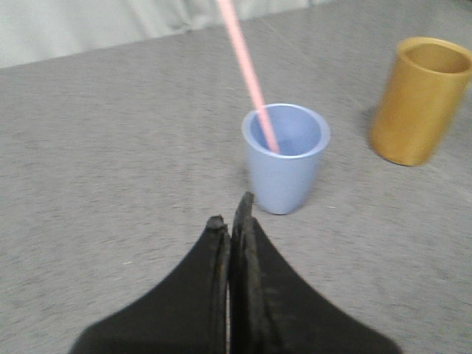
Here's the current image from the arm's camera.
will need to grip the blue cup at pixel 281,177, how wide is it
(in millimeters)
73mm
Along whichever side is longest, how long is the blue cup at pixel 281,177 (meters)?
0.112m
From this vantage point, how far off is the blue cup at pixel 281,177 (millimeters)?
339mm
